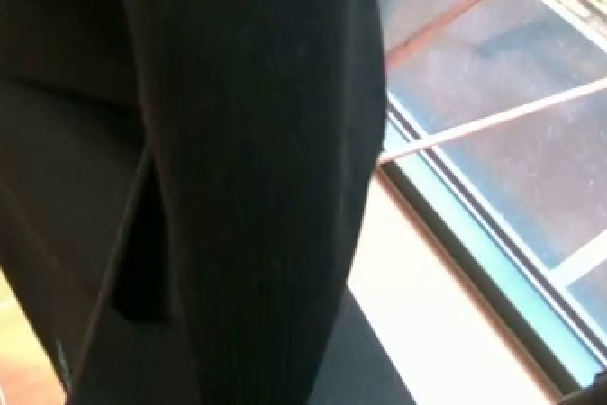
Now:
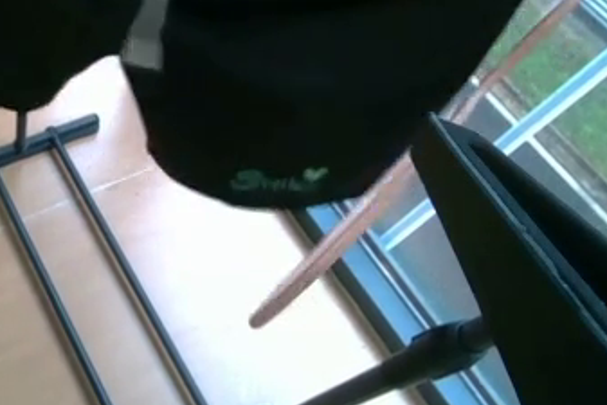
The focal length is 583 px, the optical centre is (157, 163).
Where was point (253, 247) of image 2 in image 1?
[392, 279]
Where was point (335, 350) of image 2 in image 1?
[494, 398]
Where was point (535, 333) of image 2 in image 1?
on the gripper
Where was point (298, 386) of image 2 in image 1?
out of view
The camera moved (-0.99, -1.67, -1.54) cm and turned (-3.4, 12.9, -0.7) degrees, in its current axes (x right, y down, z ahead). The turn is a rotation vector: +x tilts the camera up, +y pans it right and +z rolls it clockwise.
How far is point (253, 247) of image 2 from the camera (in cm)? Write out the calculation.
In image 1: (392, 279)
Lens distortion: small
Corrected for the turn = (392, 279) rotated by (3.4, -12.9, 0.7) degrees = (247, 239)
Parallax in y = 239 - 247 = -8 px, too small to triangulate
Depth ≈ 136.6 cm
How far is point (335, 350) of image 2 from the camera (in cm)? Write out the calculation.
In image 1: (494, 398)
Lens distortion: small
Corrected for the turn = (494, 398) rotated by (3.4, -12.9, 0.7) degrees = (330, 342)
Parallax in y = 342 - 350 = -8 px, too small to triangulate
Depth ≈ 127.1 cm
